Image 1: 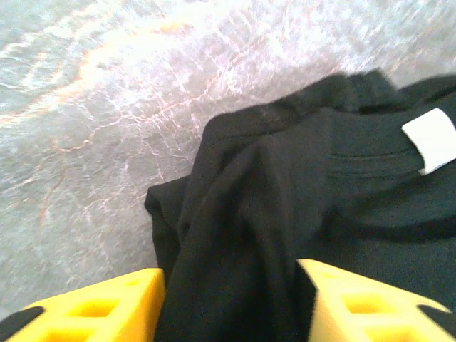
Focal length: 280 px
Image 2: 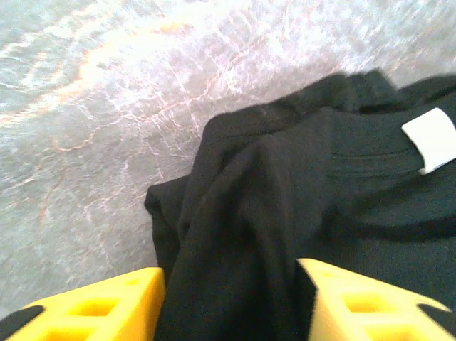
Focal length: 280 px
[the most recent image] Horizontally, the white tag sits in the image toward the right.
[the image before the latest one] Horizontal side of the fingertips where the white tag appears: right
